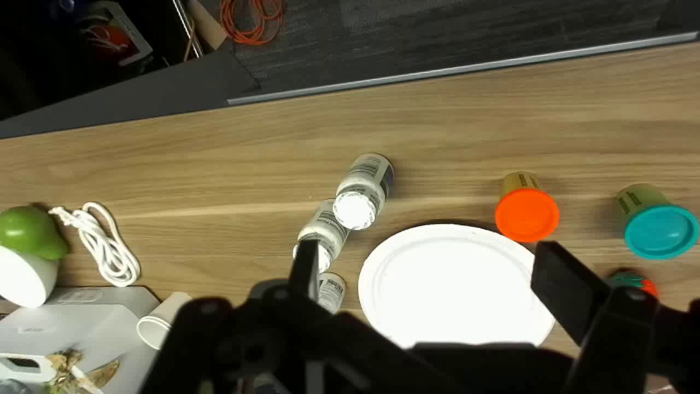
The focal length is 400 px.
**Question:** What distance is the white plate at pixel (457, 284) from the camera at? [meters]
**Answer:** I'd say 0.466 meters.

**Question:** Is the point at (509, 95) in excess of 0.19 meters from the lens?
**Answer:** yep

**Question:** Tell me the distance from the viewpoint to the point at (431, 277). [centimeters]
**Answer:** I'd say 47.1 centimeters.

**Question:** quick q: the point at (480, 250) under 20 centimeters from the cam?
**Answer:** nope

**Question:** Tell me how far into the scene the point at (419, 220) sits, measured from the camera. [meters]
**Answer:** Around 0.440 meters.

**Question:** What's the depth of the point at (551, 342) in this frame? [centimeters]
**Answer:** Roughly 47.4 centimeters.

